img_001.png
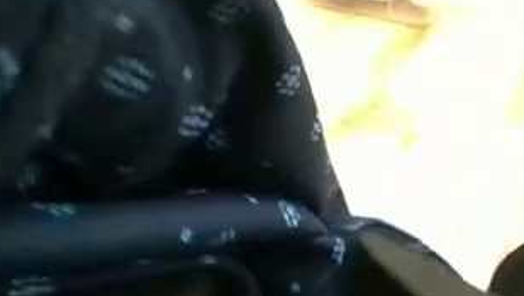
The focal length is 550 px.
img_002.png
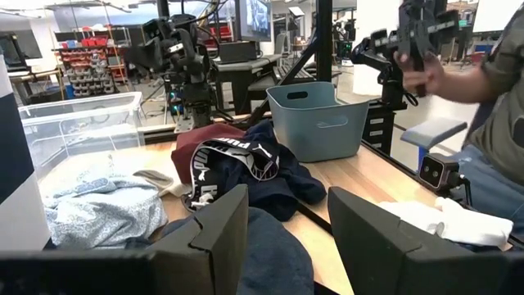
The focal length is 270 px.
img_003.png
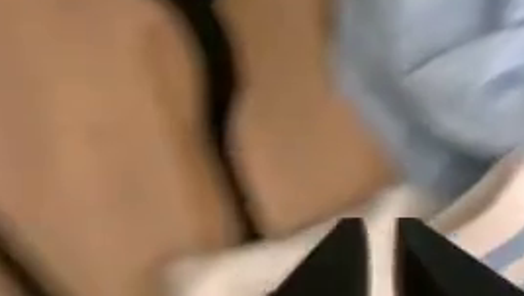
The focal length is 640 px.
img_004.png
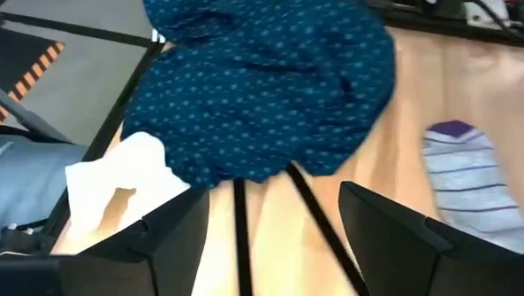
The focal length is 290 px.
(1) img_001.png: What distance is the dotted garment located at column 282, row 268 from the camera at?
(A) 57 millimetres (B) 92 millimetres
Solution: B
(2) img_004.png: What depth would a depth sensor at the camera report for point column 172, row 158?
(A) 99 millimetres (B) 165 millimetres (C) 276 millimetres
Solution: C
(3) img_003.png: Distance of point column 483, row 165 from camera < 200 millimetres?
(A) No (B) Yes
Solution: A
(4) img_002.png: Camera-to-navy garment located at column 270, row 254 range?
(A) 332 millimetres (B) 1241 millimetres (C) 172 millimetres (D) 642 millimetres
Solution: A
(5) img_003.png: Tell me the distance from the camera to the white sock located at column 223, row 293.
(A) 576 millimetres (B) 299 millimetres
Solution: B
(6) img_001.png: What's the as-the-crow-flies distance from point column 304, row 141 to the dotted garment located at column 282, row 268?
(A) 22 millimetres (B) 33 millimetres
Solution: A
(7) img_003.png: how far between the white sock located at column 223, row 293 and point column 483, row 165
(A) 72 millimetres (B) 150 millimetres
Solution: B
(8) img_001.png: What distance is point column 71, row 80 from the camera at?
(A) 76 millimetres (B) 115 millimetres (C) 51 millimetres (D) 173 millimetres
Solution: A
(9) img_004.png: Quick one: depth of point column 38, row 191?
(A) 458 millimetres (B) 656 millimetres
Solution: A
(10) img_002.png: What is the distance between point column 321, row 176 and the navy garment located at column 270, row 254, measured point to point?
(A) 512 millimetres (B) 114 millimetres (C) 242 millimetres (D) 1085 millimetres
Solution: C
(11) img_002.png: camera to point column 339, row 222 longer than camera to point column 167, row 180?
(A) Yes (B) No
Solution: B
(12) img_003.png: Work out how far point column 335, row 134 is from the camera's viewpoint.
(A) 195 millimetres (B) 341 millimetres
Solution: B
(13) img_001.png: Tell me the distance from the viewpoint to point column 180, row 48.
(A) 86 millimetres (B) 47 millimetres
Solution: A
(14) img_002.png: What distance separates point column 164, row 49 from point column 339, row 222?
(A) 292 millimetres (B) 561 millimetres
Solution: B
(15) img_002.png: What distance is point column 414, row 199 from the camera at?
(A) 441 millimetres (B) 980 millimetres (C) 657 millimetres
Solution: A
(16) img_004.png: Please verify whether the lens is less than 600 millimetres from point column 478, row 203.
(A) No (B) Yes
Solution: B
